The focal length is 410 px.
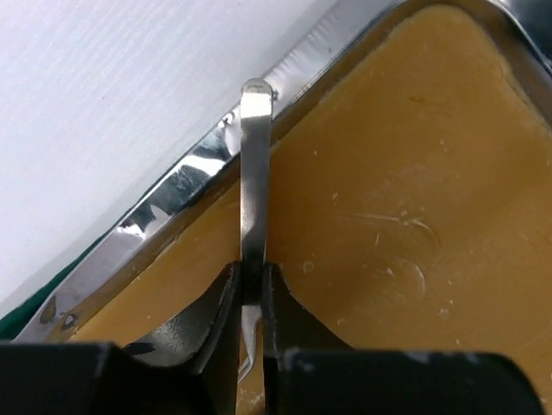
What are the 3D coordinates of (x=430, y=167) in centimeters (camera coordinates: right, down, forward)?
(5.2, -1.4, 13.8)

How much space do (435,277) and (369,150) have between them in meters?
0.053

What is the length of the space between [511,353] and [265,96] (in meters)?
0.132

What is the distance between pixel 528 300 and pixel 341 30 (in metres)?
0.116

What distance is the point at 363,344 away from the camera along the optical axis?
158mm

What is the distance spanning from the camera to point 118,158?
0.152 m

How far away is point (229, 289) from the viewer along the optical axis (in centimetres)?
11.1

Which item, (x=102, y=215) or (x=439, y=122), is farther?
(x=102, y=215)

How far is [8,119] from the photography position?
0.153m

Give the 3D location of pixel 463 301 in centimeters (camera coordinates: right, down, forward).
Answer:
(7.0, 3.5, 14.9)

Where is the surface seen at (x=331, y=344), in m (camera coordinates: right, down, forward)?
(0.011, 0.027, 0.078)

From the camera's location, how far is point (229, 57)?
14.0 cm

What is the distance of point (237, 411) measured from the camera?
78 millimetres

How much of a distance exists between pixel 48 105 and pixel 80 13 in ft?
0.115

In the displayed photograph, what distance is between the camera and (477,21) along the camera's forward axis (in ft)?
0.409

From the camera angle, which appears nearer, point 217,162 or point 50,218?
point 217,162

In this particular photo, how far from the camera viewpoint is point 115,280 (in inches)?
6.06

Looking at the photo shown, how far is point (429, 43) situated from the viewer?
12.9 centimetres

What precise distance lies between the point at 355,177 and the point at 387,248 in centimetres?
2.9

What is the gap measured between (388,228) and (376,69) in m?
0.054
